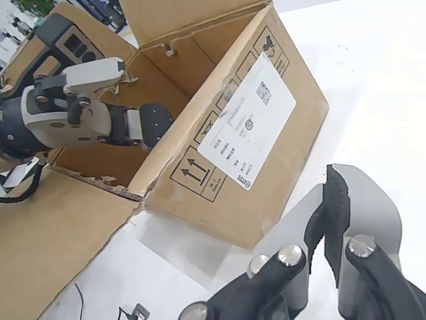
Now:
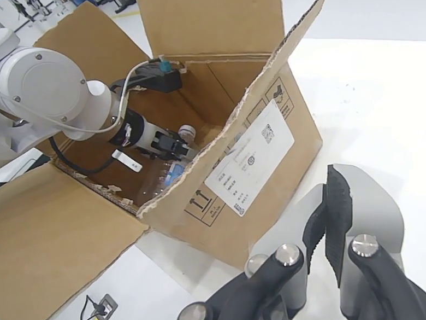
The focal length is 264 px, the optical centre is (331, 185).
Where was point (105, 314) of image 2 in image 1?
out of view
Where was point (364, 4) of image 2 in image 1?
out of view
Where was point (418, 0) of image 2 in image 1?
out of view
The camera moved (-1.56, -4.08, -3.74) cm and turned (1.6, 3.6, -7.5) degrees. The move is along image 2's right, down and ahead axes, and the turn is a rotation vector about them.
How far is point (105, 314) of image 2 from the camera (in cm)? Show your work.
Match in image 1: out of view, so can't triangulate
Depth by eye ≈ 106.7 cm
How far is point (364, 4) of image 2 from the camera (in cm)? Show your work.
Match in image 1: out of view, so can't triangulate
Depth by eye ≈ 192.3 cm
